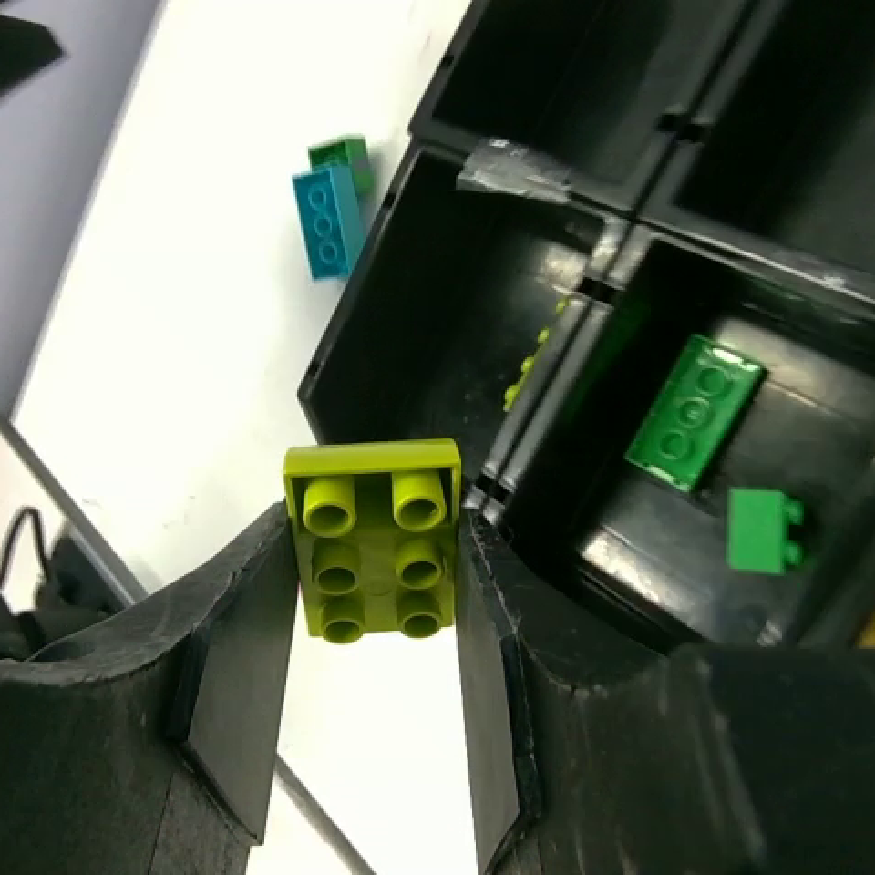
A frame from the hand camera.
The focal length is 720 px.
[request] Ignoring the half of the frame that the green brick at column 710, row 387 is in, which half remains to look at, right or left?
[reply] Left.
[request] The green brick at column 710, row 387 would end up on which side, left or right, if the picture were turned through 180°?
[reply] Left.
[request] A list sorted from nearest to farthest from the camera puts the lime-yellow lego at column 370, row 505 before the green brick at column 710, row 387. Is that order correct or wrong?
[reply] Correct.
